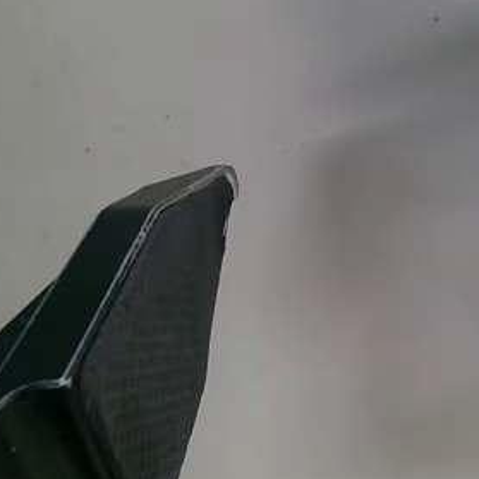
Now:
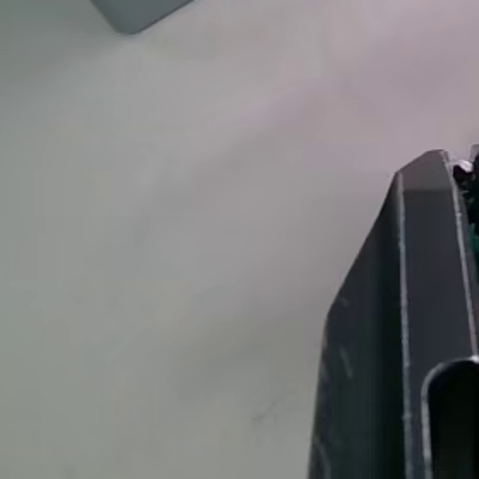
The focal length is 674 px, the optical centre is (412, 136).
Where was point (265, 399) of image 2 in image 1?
out of view
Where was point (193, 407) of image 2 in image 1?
out of view
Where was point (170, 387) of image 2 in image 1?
out of view
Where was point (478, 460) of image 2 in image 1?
on the gripper
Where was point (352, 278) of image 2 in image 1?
on the gripper
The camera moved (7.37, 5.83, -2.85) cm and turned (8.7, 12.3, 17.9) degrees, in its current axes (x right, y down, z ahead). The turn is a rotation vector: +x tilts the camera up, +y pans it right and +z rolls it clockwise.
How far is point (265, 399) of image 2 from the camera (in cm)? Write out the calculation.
Same point in image 1: out of view, so can't triangulate
Depth: about 11.2 cm
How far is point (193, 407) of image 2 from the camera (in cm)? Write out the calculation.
Same point in image 1: out of view, so can't triangulate
Depth: about 11.4 cm
